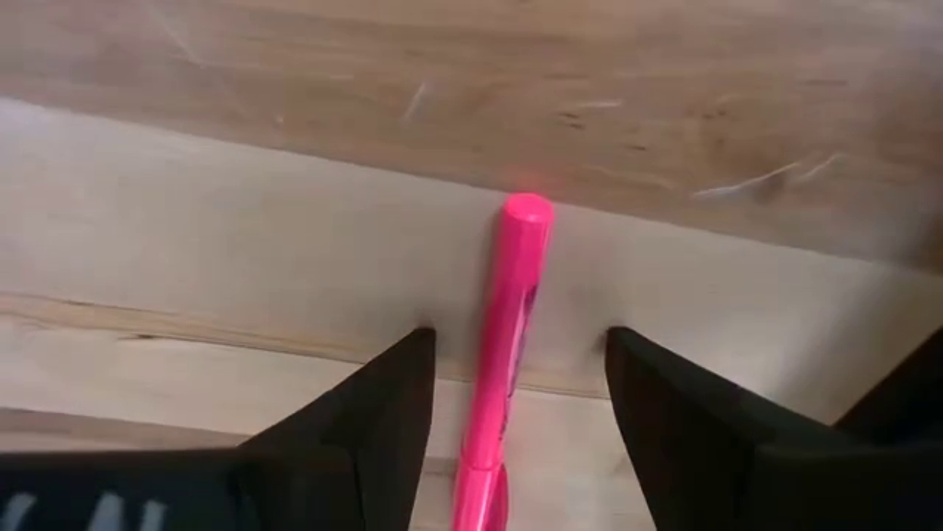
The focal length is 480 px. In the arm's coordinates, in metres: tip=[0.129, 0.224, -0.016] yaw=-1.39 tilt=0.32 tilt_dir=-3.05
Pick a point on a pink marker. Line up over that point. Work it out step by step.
Pink marker: pixel (501, 370)
Where the gripper would land: (526, 345)
Error right in the picture: about -0.005 m
Error up in the picture: about -0.001 m
Picture right, in the arm's axes = (cos(yaw), sin(yaw)) = (cos(-1.39), sin(-1.39)) = (0.180, -0.984)
Picture up, in the arm's axes = (-sin(yaw), cos(yaw)) = (0.984, 0.180)
Move = error right * picture right + error up * picture up = -0.005 * (0.180, -0.984) + (-0.001) * (0.984, 0.180) = (-0.002, 0.005) m
New position = tip + move = (0.129, 0.224) + (-0.002, 0.005) = (0.127, 0.229) m
Distance to move = sqrt((-0.002)^2 + 0.005^2) = 0.005 m
Already lined up (within 0.02 m)? 0.005 < 0.02, so yes
